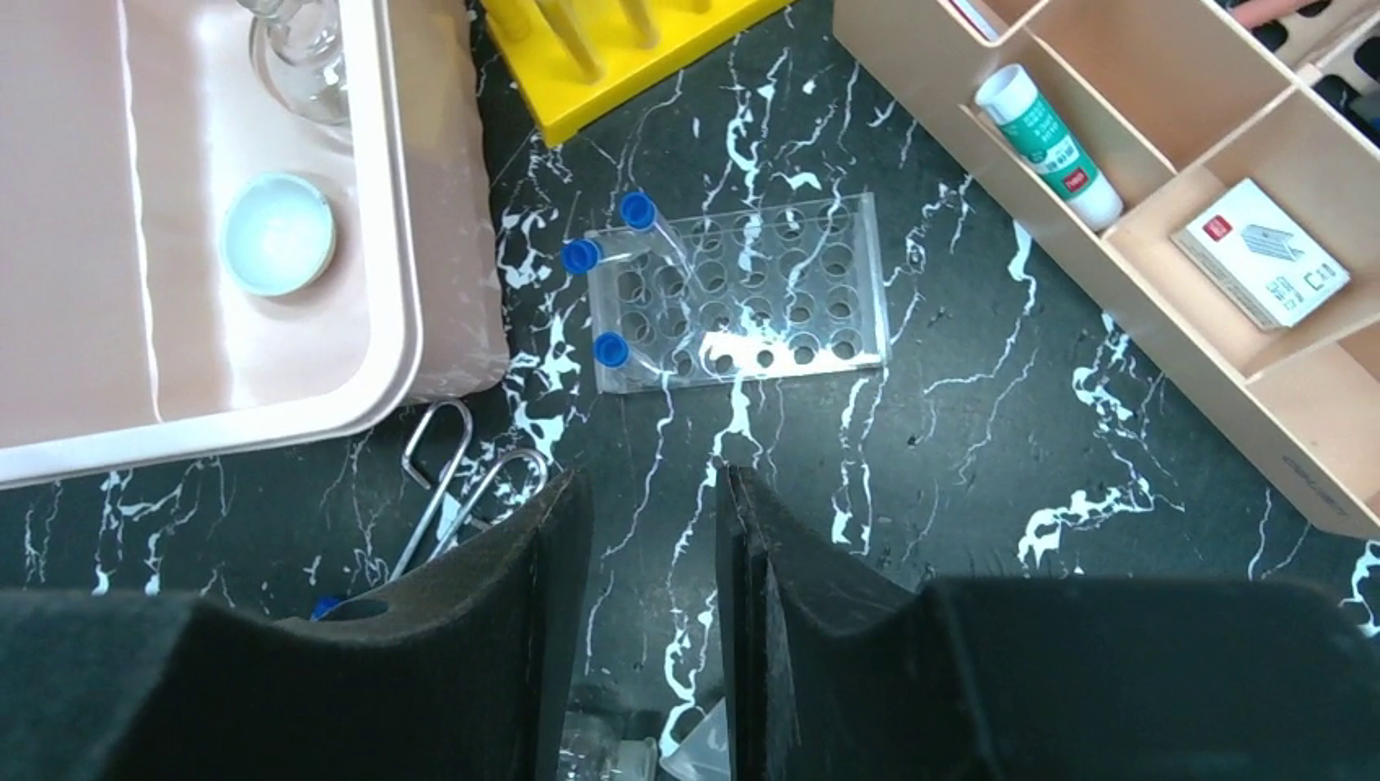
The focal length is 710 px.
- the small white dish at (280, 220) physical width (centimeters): 6.5
